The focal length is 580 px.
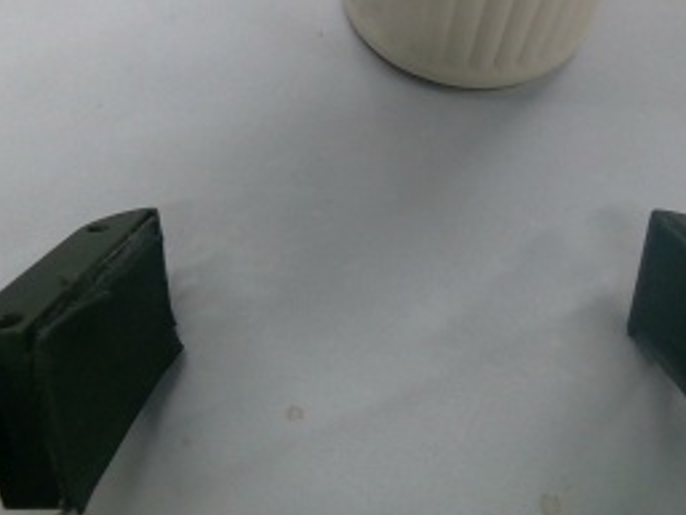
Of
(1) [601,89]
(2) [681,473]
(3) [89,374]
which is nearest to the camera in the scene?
(3) [89,374]

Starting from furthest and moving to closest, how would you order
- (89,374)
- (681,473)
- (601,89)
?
(601,89) → (681,473) → (89,374)

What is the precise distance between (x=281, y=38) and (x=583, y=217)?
0.076m

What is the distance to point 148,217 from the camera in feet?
0.291

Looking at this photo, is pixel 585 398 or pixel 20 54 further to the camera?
pixel 20 54

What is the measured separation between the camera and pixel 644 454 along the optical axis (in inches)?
3.70

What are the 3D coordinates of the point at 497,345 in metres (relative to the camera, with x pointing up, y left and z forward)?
(-0.016, -0.027, 0.102)

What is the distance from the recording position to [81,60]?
128 mm

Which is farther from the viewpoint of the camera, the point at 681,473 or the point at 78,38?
the point at 78,38

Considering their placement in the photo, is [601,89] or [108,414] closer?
[108,414]

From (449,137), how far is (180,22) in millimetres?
67

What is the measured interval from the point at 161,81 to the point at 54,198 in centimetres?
3.3

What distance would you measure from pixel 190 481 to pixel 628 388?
75 millimetres

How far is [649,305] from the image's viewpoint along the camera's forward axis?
0.089 meters

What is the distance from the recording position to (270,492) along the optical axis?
0.093 metres

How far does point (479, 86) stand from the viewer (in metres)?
0.122

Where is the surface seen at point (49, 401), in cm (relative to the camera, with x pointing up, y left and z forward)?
(-1.6, 3.2, 6.4)

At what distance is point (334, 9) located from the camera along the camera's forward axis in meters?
0.134

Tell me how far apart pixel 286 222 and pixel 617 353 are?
6.5 cm

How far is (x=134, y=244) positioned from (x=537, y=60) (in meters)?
0.088

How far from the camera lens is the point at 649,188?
0.114 meters

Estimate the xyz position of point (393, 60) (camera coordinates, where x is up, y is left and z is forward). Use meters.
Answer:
(0.043, -0.011, 0.124)

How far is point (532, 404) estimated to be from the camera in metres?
0.097
